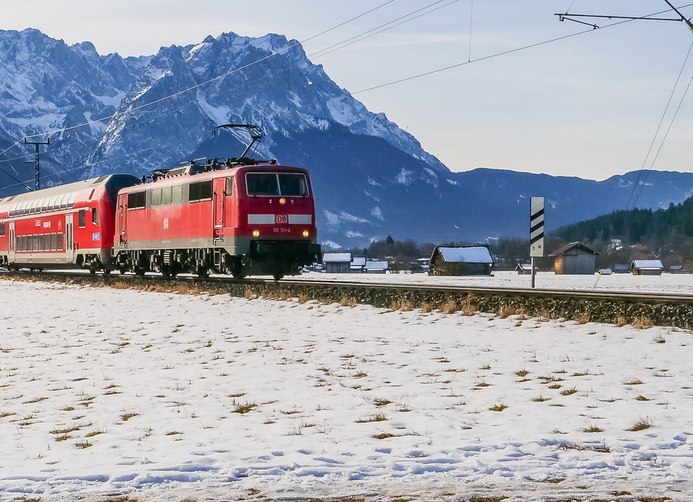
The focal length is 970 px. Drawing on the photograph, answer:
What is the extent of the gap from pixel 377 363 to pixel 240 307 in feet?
36.0

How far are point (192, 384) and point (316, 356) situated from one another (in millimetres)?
3054

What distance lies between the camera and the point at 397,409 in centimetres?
1176

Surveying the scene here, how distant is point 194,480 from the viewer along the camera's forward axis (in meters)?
8.80

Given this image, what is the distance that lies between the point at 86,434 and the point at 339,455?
3059 mm

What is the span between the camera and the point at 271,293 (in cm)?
2858

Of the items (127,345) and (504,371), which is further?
(127,345)

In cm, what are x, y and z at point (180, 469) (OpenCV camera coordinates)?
(-157, 205, 916)

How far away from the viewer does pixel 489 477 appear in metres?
8.73

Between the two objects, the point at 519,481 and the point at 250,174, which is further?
the point at 250,174

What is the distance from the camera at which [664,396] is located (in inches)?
477

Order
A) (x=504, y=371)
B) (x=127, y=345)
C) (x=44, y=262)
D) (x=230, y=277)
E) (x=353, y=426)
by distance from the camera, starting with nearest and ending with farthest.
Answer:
1. (x=353, y=426)
2. (x=504, y=371)
3. (x=127, y=345)
4. (x=230, y=277)
5. (x=44, y=262)

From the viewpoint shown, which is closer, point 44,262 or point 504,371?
point 504,371

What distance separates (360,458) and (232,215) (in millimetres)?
23696

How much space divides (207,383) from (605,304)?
9.24 m

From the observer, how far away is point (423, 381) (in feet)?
45.0

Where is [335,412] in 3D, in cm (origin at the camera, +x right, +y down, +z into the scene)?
(-13, 192, 1165)

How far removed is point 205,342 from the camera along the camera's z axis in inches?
726

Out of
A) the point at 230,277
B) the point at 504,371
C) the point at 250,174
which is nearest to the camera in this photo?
the point at 504,371

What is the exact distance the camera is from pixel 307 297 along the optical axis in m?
27.5

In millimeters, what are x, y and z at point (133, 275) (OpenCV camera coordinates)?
(-9287, 1085, 42156)

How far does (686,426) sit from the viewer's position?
34.5 feet

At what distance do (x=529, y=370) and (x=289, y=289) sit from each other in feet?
50.8
